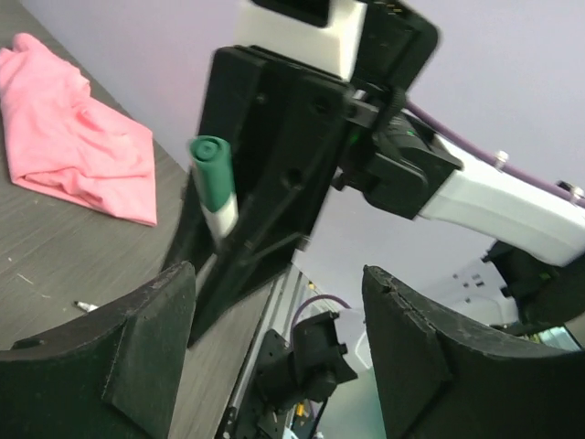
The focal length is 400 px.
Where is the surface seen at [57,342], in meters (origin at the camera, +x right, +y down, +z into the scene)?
(-0.044, 0.023, 0.072)

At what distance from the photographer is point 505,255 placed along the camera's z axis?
415 mm

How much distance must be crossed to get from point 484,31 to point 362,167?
1.520ft

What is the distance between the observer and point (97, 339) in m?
0.074

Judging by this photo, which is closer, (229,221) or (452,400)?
(452,400)

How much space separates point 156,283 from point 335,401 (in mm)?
607

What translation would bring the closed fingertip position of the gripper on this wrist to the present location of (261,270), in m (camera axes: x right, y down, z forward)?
(-0.010, 0.006, 0.047)

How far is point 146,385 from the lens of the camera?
9.4 centimetres

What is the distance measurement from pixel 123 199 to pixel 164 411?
0.482 meters

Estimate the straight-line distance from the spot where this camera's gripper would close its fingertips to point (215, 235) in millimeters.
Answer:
33

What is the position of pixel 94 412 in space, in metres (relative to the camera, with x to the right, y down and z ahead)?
(-0.035, 0.034, 0.068)

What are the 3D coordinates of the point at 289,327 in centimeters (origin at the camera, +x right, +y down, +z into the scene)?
(-0.6, 18.6, 67.8)

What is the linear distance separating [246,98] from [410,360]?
12.4 centimetres

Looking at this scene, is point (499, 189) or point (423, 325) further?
point (499, 189)

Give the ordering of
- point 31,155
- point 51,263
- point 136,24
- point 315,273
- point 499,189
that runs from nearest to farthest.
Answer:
point 499,189, point 51,263, point 31,155, point 136,24, point 315,273

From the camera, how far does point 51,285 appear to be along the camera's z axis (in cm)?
40.3

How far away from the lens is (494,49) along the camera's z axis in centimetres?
59.3

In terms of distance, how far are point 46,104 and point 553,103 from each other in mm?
727

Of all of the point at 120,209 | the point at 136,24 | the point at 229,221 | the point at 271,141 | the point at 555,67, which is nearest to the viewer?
the point at 229,221

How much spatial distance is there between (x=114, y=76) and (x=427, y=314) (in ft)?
2.469

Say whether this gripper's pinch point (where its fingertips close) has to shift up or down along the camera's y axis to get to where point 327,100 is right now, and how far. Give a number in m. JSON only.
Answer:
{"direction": "up", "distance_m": 0.068}

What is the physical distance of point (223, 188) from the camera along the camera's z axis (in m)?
0.140

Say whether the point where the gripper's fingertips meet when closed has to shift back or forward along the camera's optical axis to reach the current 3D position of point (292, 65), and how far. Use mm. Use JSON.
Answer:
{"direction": "forward", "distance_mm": 22}

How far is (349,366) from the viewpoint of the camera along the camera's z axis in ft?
1.498

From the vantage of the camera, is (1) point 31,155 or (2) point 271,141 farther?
(1) point 31,155

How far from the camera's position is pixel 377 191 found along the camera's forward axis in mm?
280

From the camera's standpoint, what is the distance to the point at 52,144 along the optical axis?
480 millimetres
